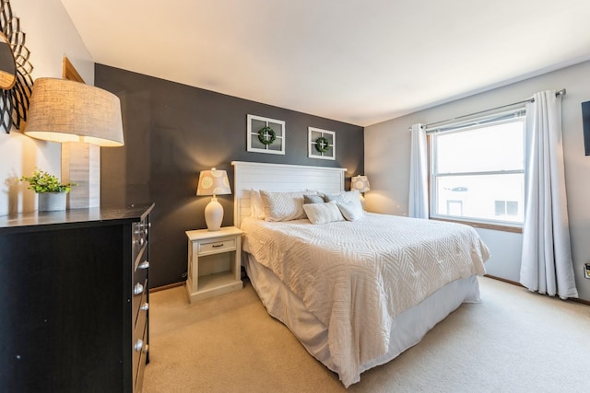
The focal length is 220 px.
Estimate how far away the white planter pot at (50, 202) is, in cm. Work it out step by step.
Edges: (37, 202), (66, 202)
Real size: about 13.7 cm
Apparent size = 66 - 37 = 29 px
Distance = focal length * real size / apparent size = 220 * 13.7 / 29 = 103.9 cm
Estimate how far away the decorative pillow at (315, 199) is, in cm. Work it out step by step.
Edges: (303, 199), (324, 198)
Real size: about 26.8 cm
Apparent size = sqrt((324 - 303)^2 + (199 - 198)^2) = 21 px
Distance = focal length * real size / apparent size = 220 * 26.8 / 21 = 280.8 cm
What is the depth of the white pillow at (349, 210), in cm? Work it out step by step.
Edges: (335, 203), (363, 215)
Real size: about 38.5 cm
Apparent size = sqrt((363 - 335)^2 + (215 - 203)^2) = 30 px
Distance = focal length * real size / apparent size = 220 * 38.5 / 30 = 282.3 cm
